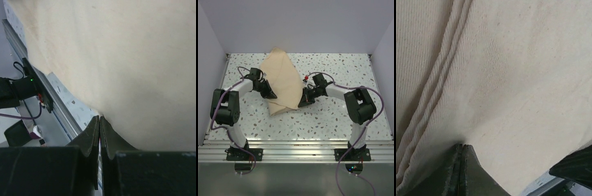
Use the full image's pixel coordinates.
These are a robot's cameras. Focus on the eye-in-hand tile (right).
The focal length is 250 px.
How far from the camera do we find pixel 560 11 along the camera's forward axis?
12.9 cm

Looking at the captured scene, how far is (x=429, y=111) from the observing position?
0.344 ft

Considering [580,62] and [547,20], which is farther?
[580,62]

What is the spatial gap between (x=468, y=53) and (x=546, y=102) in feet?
0.318

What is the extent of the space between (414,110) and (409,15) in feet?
0.132

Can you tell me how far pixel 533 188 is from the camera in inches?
19.94

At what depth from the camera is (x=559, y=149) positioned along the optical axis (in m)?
0.246

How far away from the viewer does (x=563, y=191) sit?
63.8 cm

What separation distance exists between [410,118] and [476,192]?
4.8 cm

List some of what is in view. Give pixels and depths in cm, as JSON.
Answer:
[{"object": "cloth", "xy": [557, 46], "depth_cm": 14.5}]

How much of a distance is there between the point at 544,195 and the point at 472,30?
0.546m

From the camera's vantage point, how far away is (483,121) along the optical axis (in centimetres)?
14.5

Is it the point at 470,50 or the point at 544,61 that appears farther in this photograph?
the point at 544,61

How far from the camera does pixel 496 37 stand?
11.0 centimetres

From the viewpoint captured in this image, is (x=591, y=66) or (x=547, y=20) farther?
(x=591, y=66)

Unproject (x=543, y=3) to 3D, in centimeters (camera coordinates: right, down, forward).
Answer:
(2.2, -4.4, 11.8)

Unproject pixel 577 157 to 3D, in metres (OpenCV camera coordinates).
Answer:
(0.086, 0.062, 0.262)

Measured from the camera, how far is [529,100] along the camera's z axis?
0.171m
